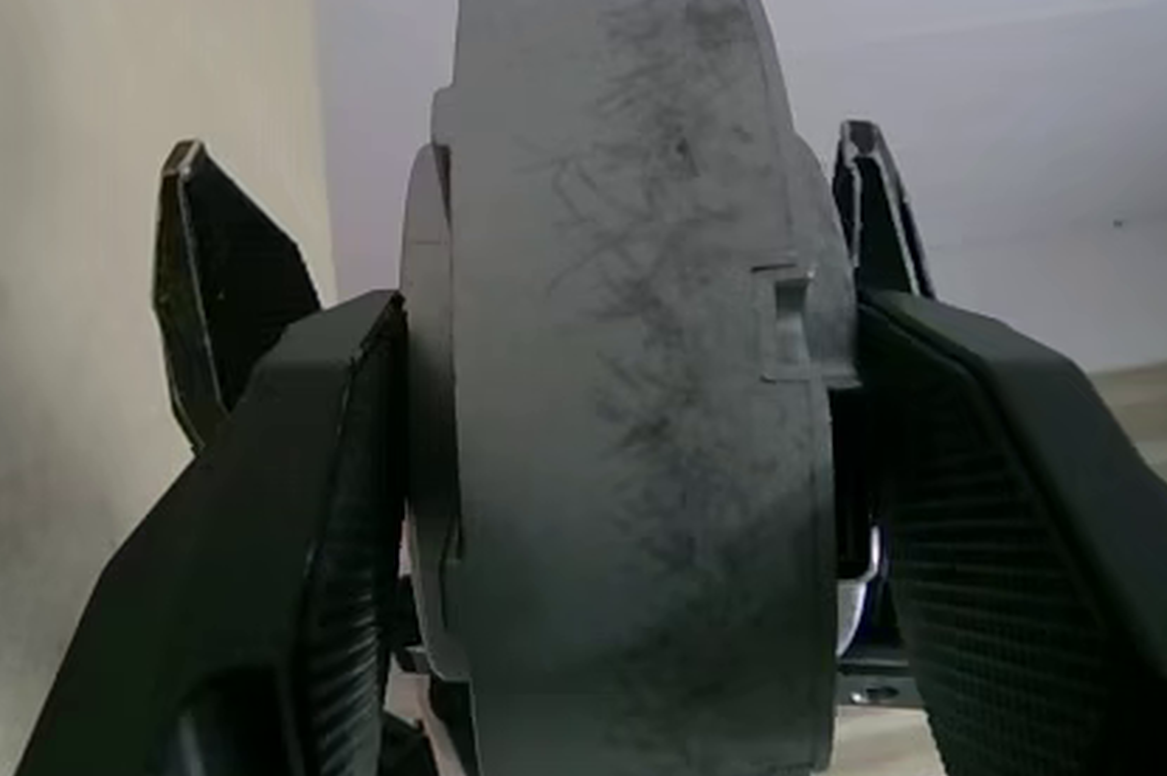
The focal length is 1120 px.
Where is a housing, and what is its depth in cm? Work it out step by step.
Location: (634, 395)
Edges: (456, 447), (832, 418)
Span in the image = √((832 − 456)² + (447 − 418)²) = 377 px
Real span ≈ 2.8 cm
Distance from the camera = focal length × real span ÷ span in the image = 1120 × 2.8 ÷ 377 = 8.3 cm
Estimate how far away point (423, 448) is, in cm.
9.4
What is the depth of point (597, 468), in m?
0.084
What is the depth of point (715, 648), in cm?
8.2
